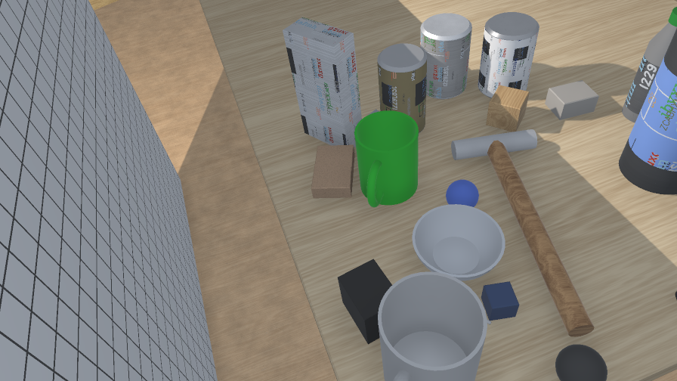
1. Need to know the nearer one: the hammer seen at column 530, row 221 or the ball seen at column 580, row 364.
It looks like the ball is nearer.
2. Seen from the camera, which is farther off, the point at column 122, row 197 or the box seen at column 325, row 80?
The more distant is the point at column 122, row 197.
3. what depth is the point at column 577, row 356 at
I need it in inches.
Depth: 16.9 inches.
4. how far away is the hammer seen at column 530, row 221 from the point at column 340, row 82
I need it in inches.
The distance is about 11.2 inches.
